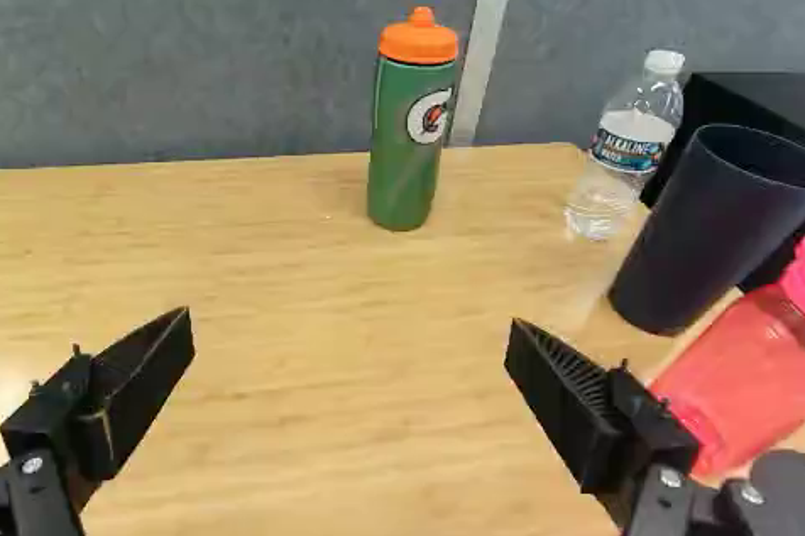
Let me know the depth of the tan wooden table. Reply in plain English.
Answer: I'd estimate 330 mm.
Let me know the depth of the green cylindrical bottle. Reply in plain English.
Answer: I'd estimate 404 mm.
To grasp the green cylindrical bottle, what opening width is needed? Reply in plain English.
Answer: I'd estimate 73 mm.
